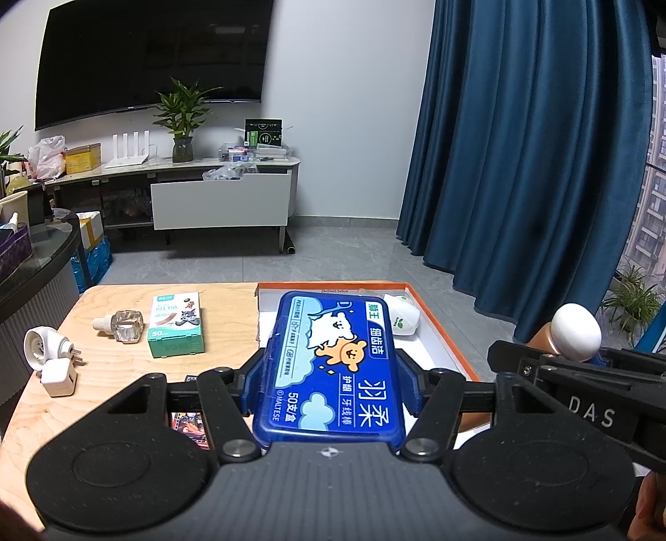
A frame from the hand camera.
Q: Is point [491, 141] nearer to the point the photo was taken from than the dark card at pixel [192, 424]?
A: No
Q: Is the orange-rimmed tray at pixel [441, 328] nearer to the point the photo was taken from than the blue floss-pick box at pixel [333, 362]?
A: No
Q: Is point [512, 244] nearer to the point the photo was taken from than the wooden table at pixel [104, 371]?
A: No
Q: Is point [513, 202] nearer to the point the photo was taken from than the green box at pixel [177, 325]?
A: No
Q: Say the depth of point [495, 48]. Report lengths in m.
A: Measured from the camera, point [495, 48] is 0.972 meters away.
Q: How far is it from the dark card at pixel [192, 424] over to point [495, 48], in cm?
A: From the dark card at pixel [192, 424] to point [495, 48] it is 166.6 centimeters.
